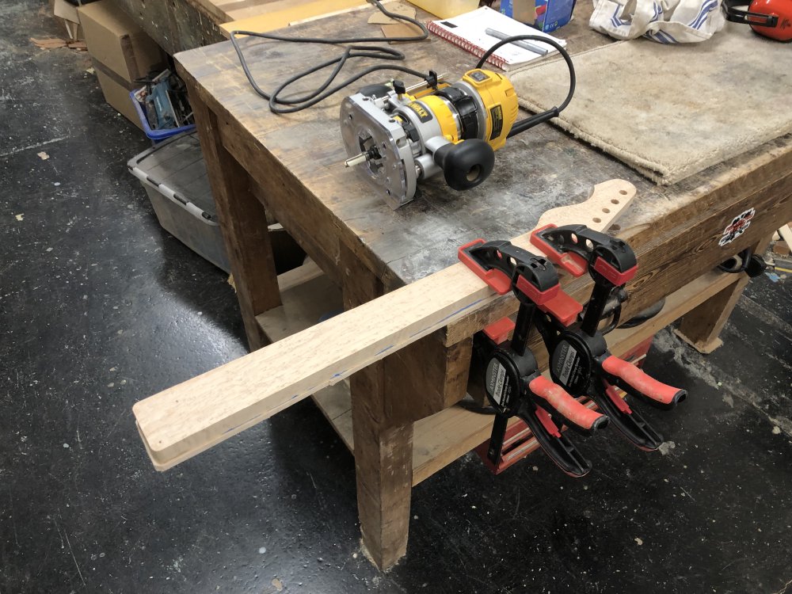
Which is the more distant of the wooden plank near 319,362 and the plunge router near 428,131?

It's the plunge router.

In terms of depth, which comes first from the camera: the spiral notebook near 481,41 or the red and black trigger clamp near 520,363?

Closer: the red and black trigger clamp

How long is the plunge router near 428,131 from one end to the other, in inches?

That's around 9.8 in.

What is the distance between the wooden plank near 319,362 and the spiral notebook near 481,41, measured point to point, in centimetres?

Around 83.8 cm, point to point.

